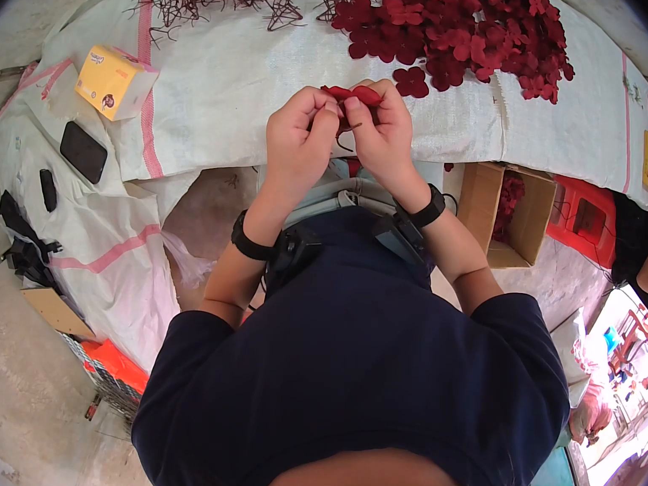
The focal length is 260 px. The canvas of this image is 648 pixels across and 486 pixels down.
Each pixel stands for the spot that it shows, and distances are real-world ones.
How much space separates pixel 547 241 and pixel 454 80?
1.365 meters

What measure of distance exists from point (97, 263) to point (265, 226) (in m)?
0.579

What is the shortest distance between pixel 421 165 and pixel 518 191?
2.843ft

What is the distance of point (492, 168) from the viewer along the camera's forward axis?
0.703 metres

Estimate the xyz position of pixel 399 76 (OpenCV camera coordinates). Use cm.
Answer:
(10.9, -23.7, 30.3)

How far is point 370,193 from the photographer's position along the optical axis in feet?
1.298

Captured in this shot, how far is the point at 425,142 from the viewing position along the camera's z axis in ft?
1.099

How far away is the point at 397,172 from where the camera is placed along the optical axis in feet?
0.761

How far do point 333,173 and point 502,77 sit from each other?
35.2cm

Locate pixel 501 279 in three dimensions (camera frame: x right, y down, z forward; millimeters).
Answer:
(928, 180, 1112)

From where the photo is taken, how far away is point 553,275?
115.8 centimetres

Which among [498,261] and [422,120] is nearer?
[422,120]

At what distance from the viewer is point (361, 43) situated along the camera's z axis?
0.275 meters

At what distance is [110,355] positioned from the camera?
0.575 m

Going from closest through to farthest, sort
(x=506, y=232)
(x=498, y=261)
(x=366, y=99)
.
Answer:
(x=366, y=99) → (x=498, y=261) → (x=506, y=232)

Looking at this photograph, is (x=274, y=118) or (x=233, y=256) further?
(x=233, y=256)

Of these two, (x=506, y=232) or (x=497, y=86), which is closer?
(x=497, y=86)

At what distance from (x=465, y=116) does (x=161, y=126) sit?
47.5 centimetres

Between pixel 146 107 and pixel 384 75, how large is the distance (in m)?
0.380

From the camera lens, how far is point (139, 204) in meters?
0.553

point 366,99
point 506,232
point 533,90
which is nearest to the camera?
point 366,99

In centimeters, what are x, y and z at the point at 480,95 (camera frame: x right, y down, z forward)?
(24.5, -23.1, 30.1)

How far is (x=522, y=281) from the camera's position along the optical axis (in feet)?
3.886
